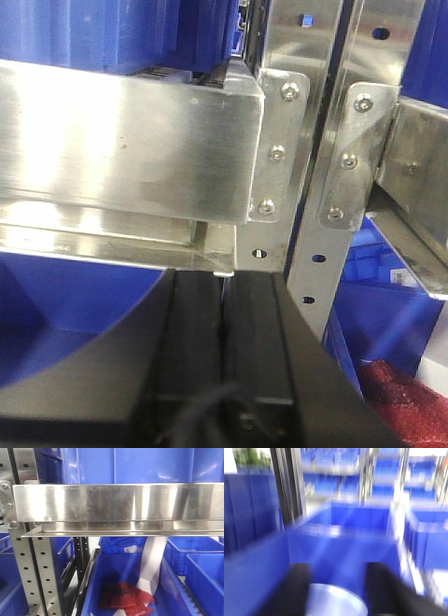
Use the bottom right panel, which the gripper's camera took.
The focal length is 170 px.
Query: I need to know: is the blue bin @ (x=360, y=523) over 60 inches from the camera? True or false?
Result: false
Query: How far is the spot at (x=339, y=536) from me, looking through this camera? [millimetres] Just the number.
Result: 497
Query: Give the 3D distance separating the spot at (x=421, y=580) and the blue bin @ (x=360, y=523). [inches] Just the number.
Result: 17.2
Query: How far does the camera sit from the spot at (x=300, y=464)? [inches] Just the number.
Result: 30.7
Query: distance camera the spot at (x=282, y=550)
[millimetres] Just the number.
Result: 519
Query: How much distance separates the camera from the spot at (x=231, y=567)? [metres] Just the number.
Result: 0.322
